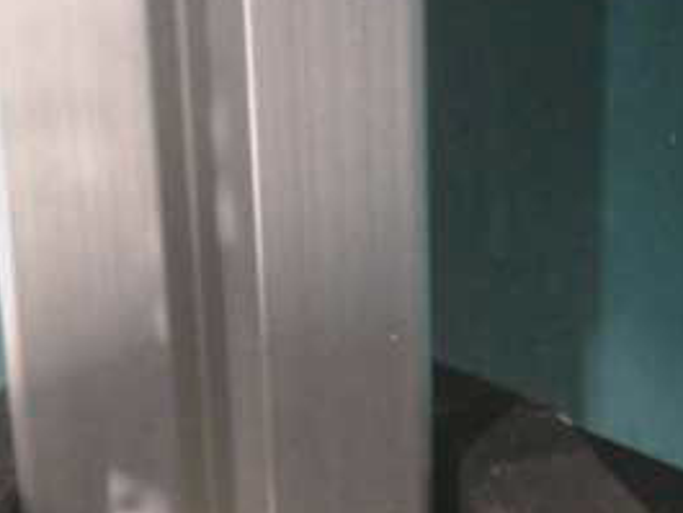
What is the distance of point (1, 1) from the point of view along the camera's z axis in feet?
0.352

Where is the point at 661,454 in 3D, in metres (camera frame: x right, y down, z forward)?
(0.033, 0.021, 0.178)

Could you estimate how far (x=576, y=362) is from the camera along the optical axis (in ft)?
0.572

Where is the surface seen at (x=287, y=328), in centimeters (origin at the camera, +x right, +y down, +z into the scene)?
(-0.4, 0.5, 11.3)

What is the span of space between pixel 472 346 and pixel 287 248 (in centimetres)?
6.4

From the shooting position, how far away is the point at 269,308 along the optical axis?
4.45 inches

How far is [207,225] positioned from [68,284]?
0.010 meters

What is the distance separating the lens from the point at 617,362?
6.87 inches

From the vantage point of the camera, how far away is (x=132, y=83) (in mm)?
109

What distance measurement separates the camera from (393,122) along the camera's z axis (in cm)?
11.2

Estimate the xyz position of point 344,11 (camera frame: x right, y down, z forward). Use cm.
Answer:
(0.0, -1.6, 11.0)

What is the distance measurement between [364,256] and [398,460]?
1.4 cm

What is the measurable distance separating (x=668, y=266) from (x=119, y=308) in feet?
0.253

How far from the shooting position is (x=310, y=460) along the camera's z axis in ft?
0.378

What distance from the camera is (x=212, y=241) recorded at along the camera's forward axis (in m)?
0.115

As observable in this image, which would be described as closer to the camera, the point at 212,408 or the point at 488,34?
the point at 212,408

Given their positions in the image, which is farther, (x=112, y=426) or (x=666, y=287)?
(x=666, y=287)

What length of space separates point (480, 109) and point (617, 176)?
0.051 feet

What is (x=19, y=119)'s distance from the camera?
0.109 metres
